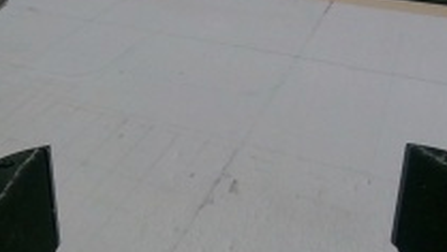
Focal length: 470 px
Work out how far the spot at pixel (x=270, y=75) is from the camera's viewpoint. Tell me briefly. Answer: I'd estimate 35.8 centimetres.
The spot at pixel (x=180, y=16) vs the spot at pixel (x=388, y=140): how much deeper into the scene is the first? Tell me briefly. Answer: It's 15.5 centimetres farther away.
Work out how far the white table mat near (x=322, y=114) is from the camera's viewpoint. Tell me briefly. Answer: Approximately 31.8 centimetres.
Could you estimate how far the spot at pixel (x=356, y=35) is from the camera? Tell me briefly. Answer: Close to 42.0 centimetres.
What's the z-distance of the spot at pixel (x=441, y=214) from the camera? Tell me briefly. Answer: Around 9.2 centimetres.
